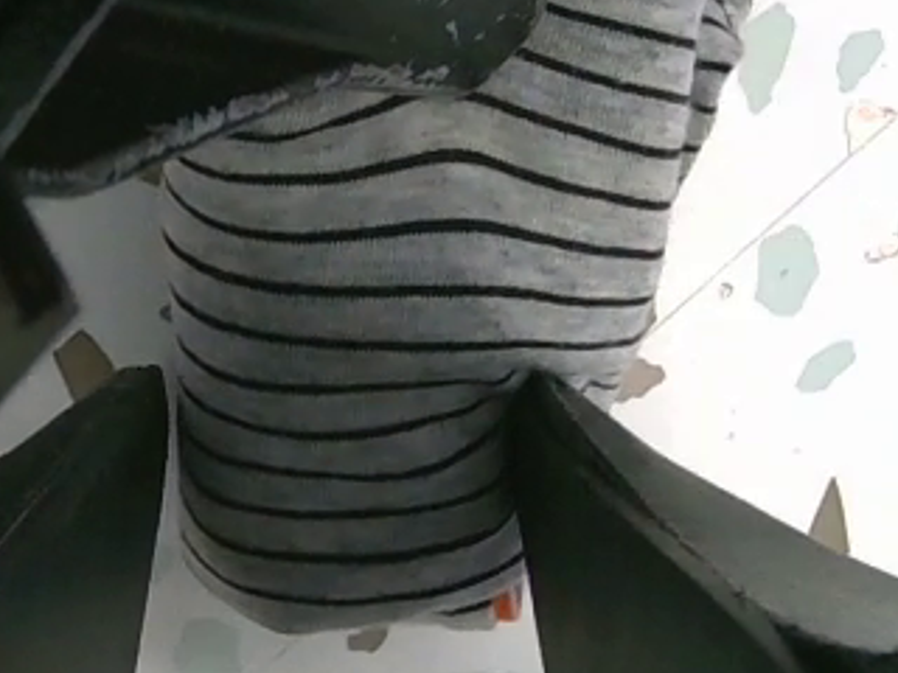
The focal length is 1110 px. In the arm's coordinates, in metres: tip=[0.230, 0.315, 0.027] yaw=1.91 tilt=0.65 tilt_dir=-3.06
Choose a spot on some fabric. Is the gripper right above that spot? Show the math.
Fabric: at (385, 256)
Spot straight below the gripper: (331, 391)
Gap right in the picture: about 0.001 m
Gap up in the picture: about 0.025 m
Picture right, in the arm's axes = (cos(yaw), sin(yaw)) = (cos(1.91), sin(1.91)) = (-0.333, 0.943)
Picture up, in the arm's axes = (-sin(yaw), cos(yaw)) = (-0.943, -0.333)
Move = gap right * picture right + gap up * picture up = 0.001 * (-0.333, 0.943) + 0.025 * (-0.943, -0.333) = (-0.024, -0.007) m
Goal = tip + move = (0.230, 0.315) + (-0.024, -0.007) = (0.206, 0.308) m
Length of the move = sqrt((-0.024)^2 + (-0.007)^2) = 0.025 m
Lined up (within 0.02 m)? 0.025 >= 0.02, so no
